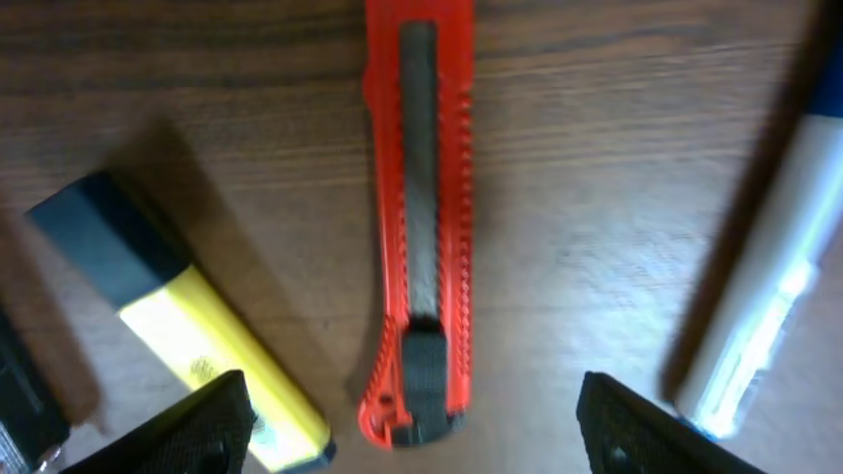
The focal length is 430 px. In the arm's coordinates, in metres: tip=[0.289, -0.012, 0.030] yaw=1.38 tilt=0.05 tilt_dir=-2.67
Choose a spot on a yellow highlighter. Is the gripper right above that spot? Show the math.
Yellow highlighter: pixel (199, 335)
Spot straight below the gripper: (421, 314)
Offset right in the image ≈ -0.064 m
Offset up in the image ≈ -0.005 m
Image right, in the arm's axes = (cos(yaw), sin(yaw)) = (cos(1.38), sin(1.38)) = (0.190, 0.982)
Image up, in the arm's axes = (-sin(yaw), cos(yaw)) = (-0.982, 0.190)
Move = offset right * image right + offset up * image up = -0.064 * (0.190, 0.982) + (-0.005) * (-0.982, 0.190) = (-0.007, -0.064) m
Goal = tip + move = (0.289, -0.012) + (-0.007, -0.064) = (0.282, -0.076) m
Length of the move = sqrt((-0.007)^2 + (-0.064)^2) = 0.064 m
Lined up (within 0.02 m)? 0.064 >= 0.02, so no
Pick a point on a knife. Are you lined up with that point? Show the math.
Knife: pixel (419, 224)
Spot straight below the gripper: (421, 314)
Offset right in the image ≈ 0.000 m
Offset up in the image ≈ 0.027 m
Image right, in the arm's axes = (cos(yaw), sin(yaw)) = (cos(1.38), sin(1.38)) = (0.190, 0.982)
Image up, in the arm's axes = (-sin(yaw), cos(yaw)) = (-0.982, 0.190)
Move = offset right * image right + offset up * image up = 0.000 * (0.190, 0.982) + 0.027 * (-0.982, 0.190) = (-0.027, 0.005) m
Goal = tip + move = (0.289, -0.012) + (-0.027, 0.005) = (0.262, -0.007) m
Length of the move = sqrt((-0.027)^2 + 0.005^2) = 0.027 m
Lined up (within 0.02 m)? 0.027 >= 0.02, so no
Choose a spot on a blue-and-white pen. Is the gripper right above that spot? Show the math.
Blue-and-white pen: pixel (764, 290)
Spot straight below the gripper: (421, 314)
Offset right in the image ≈ 0.092 m
Offset up in the image ≈ 0.012 m
Image right, in the arm's axes = (cos(yaw), sin(yaw)) = (cos(1.38), sin(1.38)) = (0.190, 0.982)
Image up, in the arm's axes = (-sin(yaw), cos(yaw)) = (-0.982, 0.190)
Move = offset right * image right + offset up * image up = 0.092 * (0.190, 0.982) + 0.012 * (-0.982, 0.190) = (0.006, 0.093) m
Goal = tip + move = (0.289, -0.012) + (0.006, 0.093) = (0.295, 0.081) m
Length of the move = sqrt(0.006^2 + 0.093^2) = 0.093 m
Lined up (within 0.02 m)? 0.093 >= 0.02, so no
